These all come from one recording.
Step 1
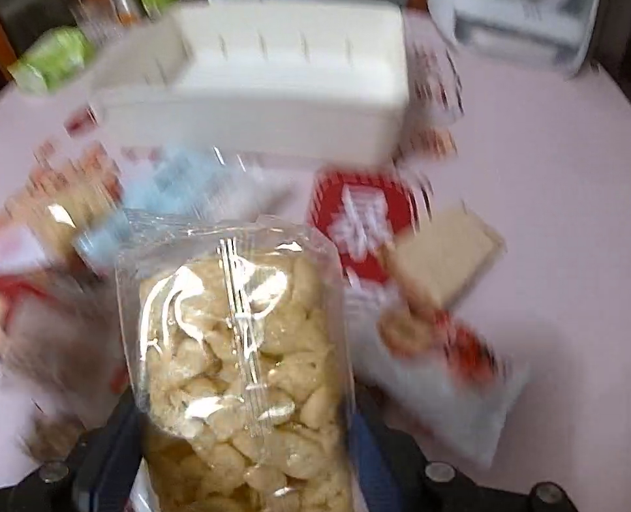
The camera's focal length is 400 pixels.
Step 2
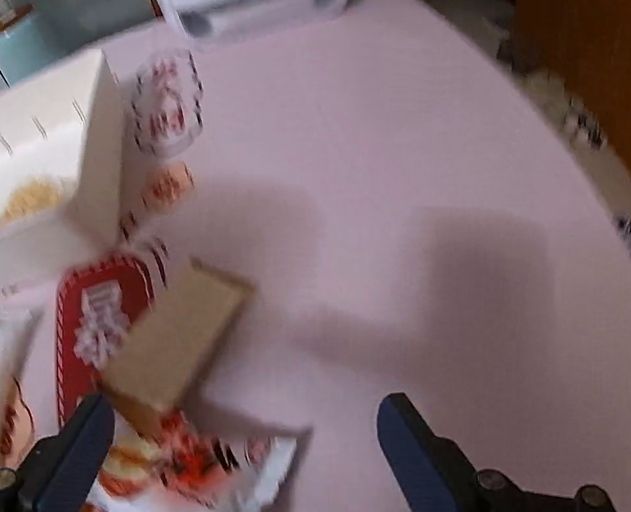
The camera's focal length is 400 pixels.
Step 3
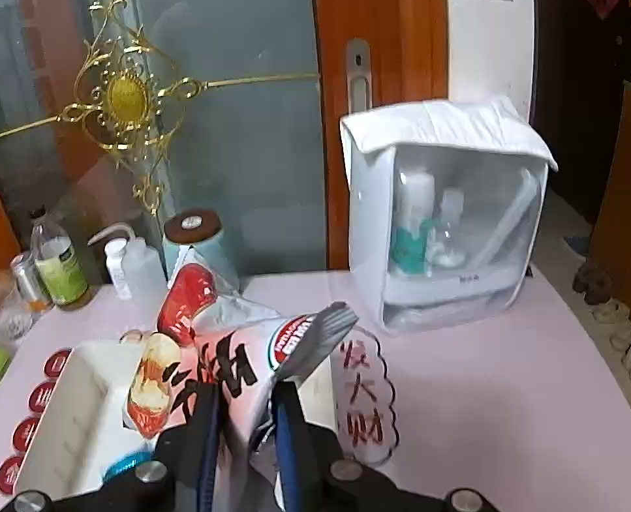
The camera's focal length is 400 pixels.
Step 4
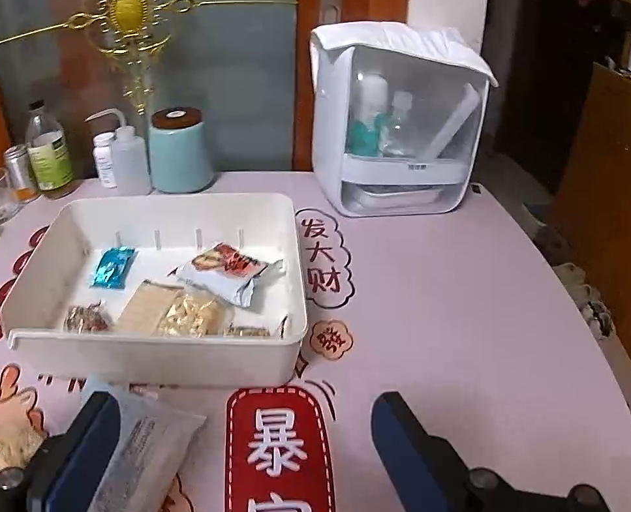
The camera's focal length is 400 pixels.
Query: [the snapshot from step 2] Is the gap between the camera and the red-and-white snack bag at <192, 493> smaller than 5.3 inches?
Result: No
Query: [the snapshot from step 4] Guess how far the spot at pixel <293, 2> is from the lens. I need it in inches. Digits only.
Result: 23.1
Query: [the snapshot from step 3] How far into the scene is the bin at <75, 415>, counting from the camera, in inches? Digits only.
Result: 14.9
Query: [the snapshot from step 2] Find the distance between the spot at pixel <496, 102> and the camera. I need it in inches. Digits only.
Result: 15.4
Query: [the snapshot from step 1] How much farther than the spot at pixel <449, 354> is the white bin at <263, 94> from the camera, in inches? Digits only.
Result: 3.3
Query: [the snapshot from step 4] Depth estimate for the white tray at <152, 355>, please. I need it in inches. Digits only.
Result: 12.7
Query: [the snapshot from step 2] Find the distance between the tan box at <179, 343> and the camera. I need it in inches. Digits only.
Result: 9.5
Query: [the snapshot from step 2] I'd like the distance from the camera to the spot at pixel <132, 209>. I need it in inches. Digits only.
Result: 13.1
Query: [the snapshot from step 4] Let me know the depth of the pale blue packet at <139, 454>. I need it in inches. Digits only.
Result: 11.0
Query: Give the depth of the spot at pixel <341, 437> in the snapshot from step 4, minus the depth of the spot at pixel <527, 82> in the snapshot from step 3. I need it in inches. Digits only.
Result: -7.2
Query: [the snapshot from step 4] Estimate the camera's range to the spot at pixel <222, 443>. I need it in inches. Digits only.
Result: 12.8
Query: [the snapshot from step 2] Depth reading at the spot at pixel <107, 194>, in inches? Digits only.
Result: 11.8
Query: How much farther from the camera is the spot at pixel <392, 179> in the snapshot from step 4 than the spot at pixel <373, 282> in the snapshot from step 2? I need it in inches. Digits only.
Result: 11.5
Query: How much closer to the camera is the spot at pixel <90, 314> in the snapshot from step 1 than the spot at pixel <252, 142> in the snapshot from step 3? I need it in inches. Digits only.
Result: 13.8
